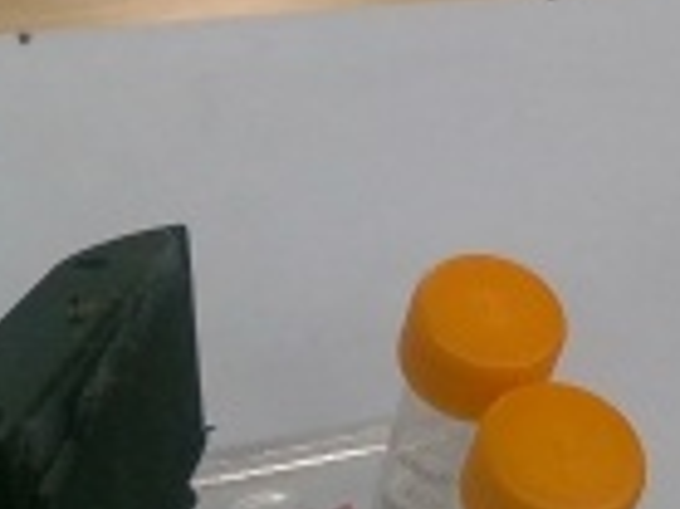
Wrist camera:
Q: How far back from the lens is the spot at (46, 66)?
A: About 0.353 m
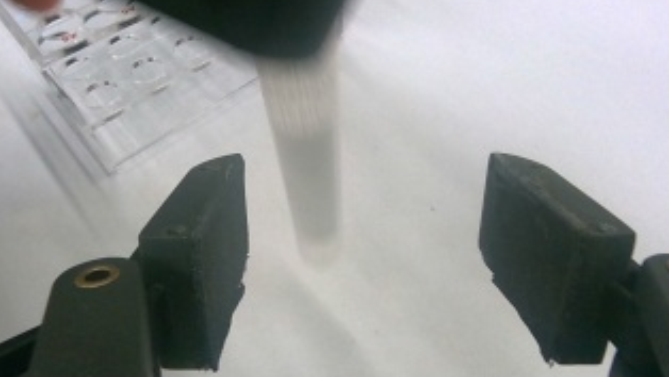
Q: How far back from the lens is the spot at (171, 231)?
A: About 0.074 m
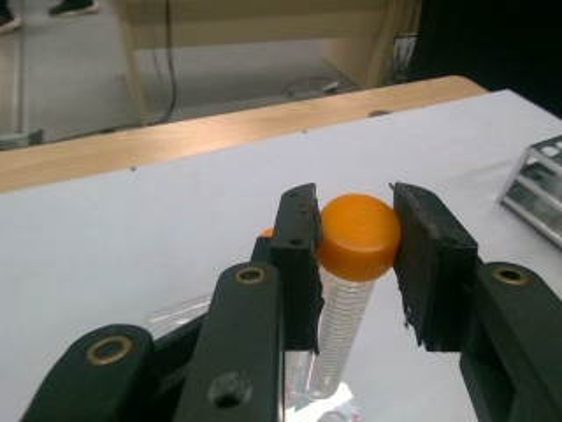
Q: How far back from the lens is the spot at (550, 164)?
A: About 0.330 m
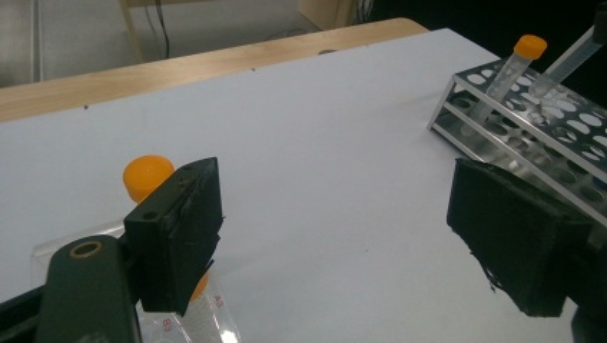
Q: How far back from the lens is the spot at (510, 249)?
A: About 0.076 m
